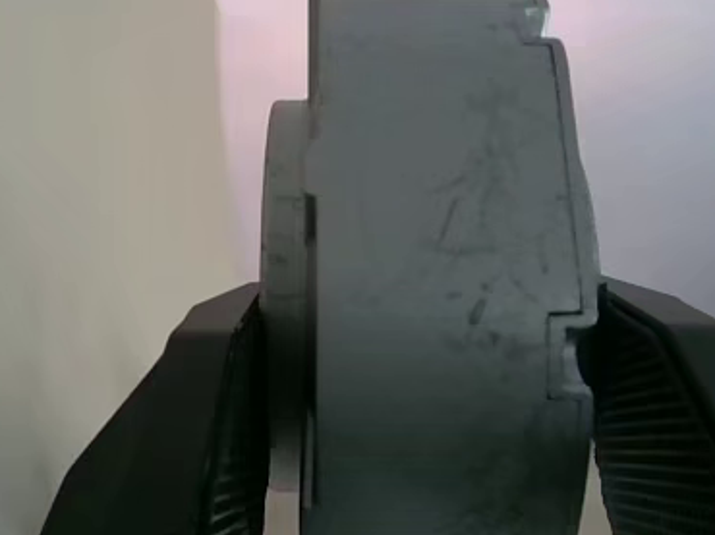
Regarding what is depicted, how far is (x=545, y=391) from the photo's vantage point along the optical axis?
0.081 m

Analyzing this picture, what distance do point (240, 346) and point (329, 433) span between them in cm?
1.3

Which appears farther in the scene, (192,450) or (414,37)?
(414,37)

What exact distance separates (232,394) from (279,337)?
1.5cm

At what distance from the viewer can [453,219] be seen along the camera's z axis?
85mm

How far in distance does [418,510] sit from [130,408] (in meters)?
0.034

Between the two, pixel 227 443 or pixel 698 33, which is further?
pixel 698 33

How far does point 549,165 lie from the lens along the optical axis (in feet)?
0.290

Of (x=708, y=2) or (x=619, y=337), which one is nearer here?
(x=619, y=337)

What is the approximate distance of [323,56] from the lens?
3.63 inches

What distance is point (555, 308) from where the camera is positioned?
82mm

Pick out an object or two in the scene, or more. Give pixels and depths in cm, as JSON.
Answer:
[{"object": "scuffed grey round housing", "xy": [437, 290], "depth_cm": 8.3}]

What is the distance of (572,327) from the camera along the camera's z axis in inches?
3.23

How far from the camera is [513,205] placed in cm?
8.6

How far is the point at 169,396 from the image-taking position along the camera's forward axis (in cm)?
7.1

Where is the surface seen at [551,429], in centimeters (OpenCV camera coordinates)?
(2.0, 1.7, 8.1)

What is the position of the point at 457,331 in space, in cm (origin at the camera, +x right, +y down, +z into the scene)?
(1.0, 0.7, 8.2)

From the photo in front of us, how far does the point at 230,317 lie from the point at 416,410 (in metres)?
0.023
